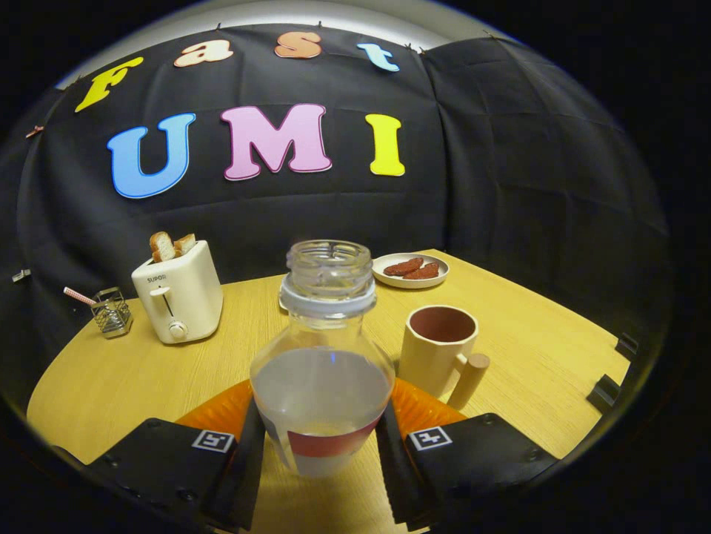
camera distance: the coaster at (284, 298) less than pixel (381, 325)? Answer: yes
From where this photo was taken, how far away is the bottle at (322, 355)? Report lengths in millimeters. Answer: About 83 mm from the camera.
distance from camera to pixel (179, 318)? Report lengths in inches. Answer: It's about 12.1 in away.
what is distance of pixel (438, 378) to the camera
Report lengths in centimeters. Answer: Its depth is about 20.8 cm.
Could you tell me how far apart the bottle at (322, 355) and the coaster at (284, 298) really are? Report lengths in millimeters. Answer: It comes to 28 mm.
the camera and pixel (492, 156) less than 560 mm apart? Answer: no
